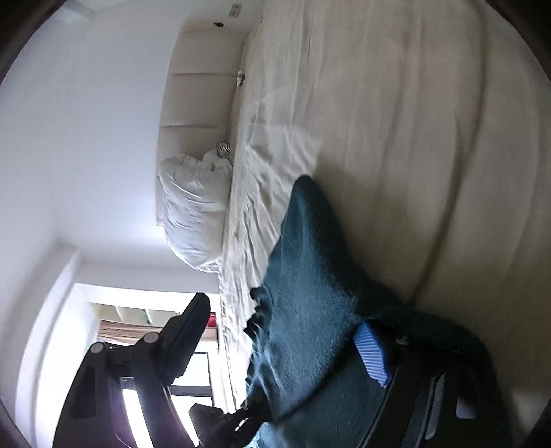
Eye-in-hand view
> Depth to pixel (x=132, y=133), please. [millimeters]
approx. 1442 mm
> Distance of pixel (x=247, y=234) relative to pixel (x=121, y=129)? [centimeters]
approx. 191.1 cm
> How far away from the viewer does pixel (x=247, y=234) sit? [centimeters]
approx. 53.3 cm
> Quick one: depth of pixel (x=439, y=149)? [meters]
approx. 0.066 m
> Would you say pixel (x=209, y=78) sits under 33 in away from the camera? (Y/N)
N
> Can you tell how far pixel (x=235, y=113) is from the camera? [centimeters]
approx. 115.9 cm
